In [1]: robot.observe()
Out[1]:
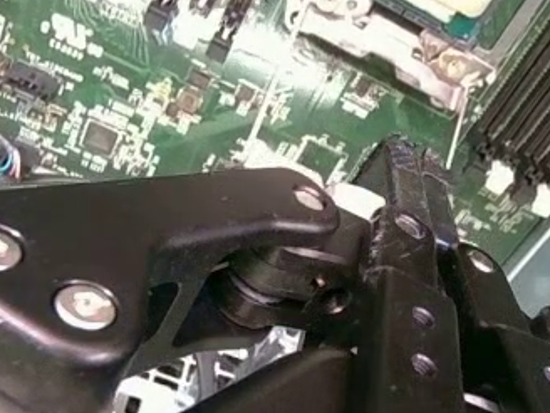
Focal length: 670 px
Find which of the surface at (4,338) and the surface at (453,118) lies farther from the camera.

The surface at (453,118)

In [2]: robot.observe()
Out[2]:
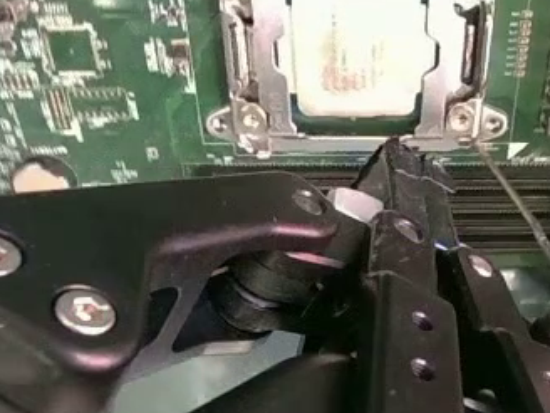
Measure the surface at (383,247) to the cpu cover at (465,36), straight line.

11.6 centimetres

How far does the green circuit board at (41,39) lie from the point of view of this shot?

22.4 centimetres

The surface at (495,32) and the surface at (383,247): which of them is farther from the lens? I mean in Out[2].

The surface at (495,32)

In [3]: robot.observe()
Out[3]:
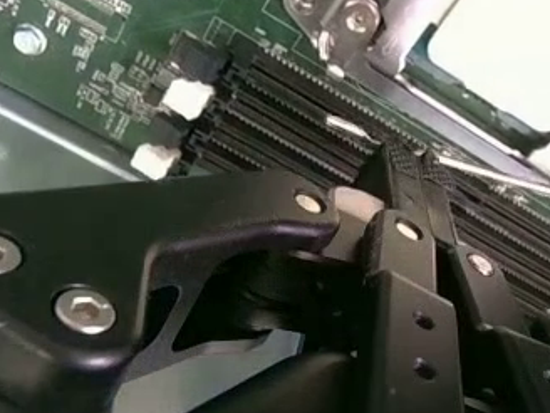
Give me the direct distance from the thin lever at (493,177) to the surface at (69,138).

11.2 centimetres

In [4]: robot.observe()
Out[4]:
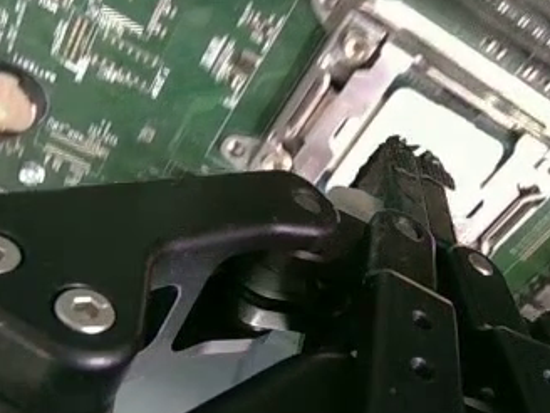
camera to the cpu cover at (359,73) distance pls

18.2 centimetres

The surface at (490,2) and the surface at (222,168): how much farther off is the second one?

4.5 centimetres

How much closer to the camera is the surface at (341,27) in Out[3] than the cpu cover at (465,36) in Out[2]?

4.9 centimetres

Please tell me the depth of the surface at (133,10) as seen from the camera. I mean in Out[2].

21.5 centimetres

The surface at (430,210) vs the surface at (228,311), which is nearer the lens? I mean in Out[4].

The surface at (228,311)

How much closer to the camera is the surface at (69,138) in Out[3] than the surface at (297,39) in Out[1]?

4.0 centimetres

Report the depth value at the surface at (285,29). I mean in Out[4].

18.7 centimetres

